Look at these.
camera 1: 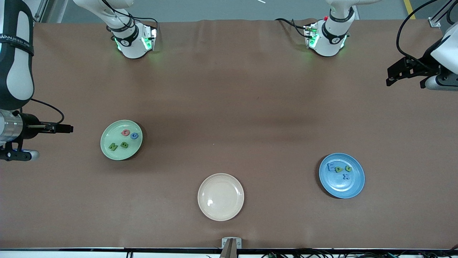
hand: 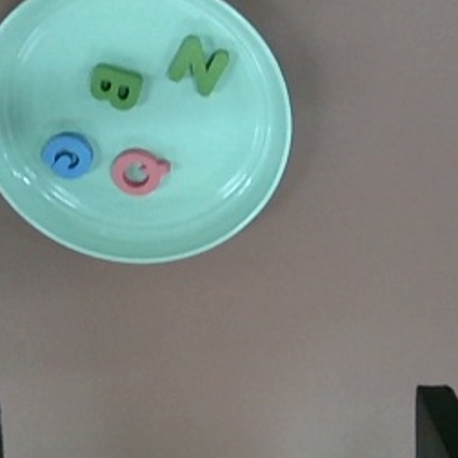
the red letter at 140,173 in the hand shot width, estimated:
0.032 m.
